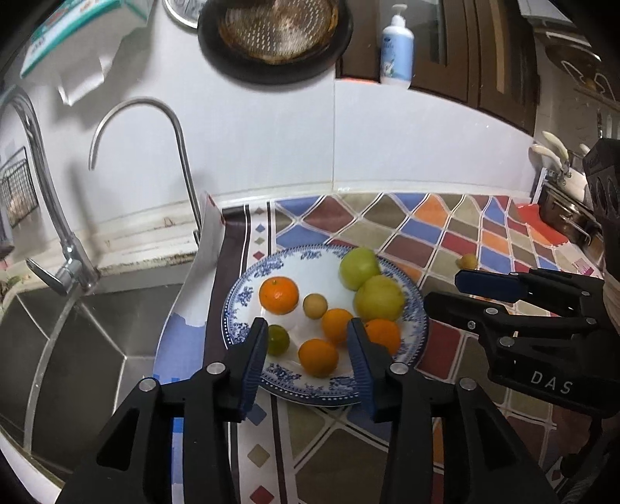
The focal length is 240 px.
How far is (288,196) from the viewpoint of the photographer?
0.40 metres

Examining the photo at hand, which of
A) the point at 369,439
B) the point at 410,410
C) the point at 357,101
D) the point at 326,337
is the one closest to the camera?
the point at 410,410

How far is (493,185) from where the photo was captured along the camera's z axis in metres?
0.48

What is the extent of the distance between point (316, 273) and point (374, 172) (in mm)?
245

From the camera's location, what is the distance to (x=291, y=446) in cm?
14.6

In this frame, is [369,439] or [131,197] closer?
[369,439]

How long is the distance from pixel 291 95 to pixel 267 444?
435 millimetres

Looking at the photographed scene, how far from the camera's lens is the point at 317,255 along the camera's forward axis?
323 millimetres

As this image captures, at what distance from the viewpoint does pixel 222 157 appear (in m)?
0.35

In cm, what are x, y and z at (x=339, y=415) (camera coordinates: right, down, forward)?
(2.6, 12.5, 16.6)

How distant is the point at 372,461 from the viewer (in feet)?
0.43

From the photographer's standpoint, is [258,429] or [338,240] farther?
[338,240]

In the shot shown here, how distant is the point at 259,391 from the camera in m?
0.18

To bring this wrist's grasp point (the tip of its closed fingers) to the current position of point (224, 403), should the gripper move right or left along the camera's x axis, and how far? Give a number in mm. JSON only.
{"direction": "left", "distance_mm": 27}

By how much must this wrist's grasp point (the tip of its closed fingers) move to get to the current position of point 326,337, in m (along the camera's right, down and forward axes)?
(0.018, 0.033, 0.080)

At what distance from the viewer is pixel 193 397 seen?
6.1 centimetres

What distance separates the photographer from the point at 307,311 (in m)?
0.24

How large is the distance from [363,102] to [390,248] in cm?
25.2

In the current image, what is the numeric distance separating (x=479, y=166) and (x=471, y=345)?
46.6cm

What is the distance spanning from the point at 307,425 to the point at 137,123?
469mm

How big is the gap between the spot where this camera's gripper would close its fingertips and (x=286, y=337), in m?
0.09

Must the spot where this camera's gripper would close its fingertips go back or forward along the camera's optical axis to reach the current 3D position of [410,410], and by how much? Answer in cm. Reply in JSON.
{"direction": "back", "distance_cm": 7.4}

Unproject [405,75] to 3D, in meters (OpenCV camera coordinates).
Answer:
(0.178, -0.342, 0.304)

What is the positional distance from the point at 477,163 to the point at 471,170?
0.03 meters

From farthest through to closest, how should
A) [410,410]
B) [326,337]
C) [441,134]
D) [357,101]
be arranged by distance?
1. [441,134]
2. [357,101]
3. [326,337]
4. [410,410]

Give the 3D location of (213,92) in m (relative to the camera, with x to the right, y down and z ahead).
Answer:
(-0.144, -0.263, 0.275)
